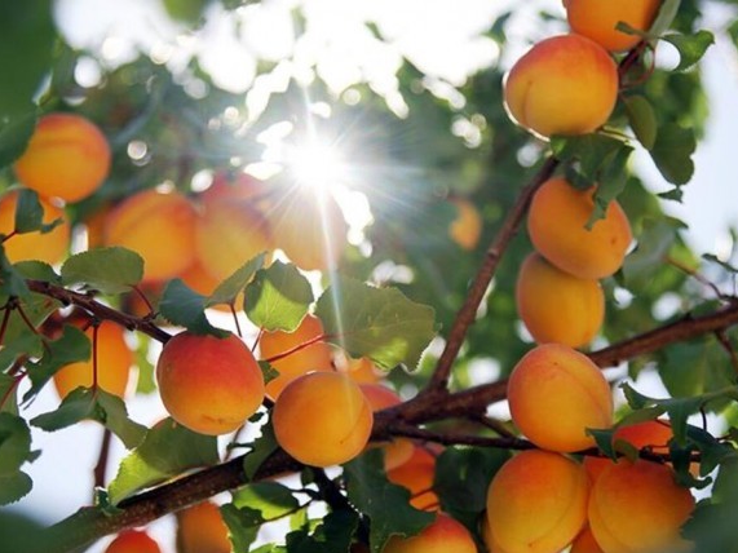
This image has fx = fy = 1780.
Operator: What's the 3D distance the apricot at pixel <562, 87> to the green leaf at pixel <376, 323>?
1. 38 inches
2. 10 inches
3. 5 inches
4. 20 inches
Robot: 3
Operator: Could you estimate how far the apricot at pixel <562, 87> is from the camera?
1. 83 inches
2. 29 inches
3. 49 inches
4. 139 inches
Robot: 2
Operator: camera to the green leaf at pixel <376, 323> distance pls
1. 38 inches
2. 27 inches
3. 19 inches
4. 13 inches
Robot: 2
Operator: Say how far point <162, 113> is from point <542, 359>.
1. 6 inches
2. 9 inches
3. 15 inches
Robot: 3
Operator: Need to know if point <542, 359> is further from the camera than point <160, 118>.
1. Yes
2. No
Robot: 2
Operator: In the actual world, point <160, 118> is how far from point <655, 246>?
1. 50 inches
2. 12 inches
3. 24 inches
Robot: 2
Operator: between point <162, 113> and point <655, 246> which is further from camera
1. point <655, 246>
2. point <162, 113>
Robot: 2
